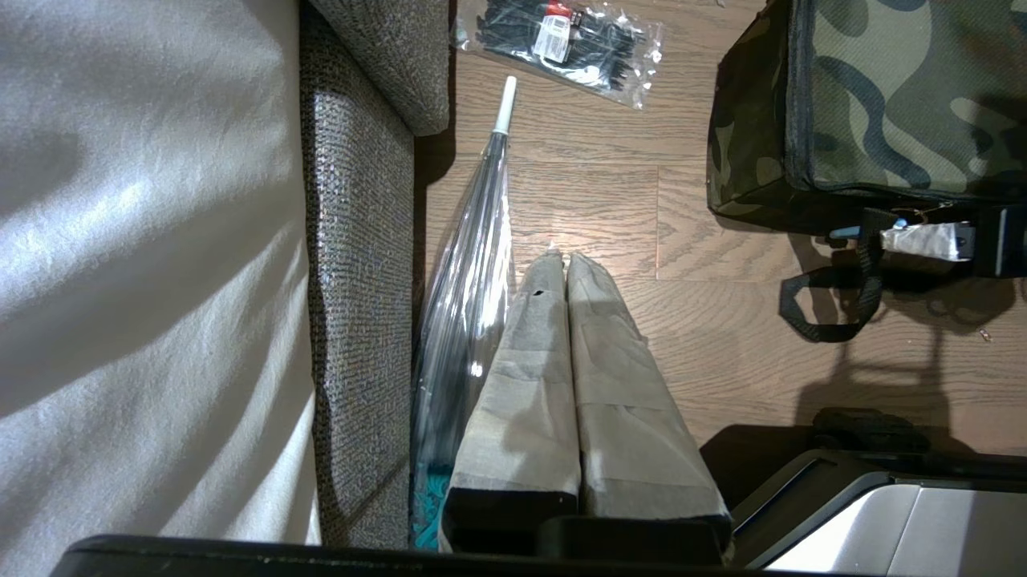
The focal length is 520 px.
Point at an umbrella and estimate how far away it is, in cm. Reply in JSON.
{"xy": [472, 285], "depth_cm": 55.5}
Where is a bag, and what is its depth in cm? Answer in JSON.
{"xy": [868, 127], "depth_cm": 42.2}
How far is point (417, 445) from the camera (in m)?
0.526
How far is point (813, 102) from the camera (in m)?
0.420
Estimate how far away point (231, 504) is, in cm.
20.0
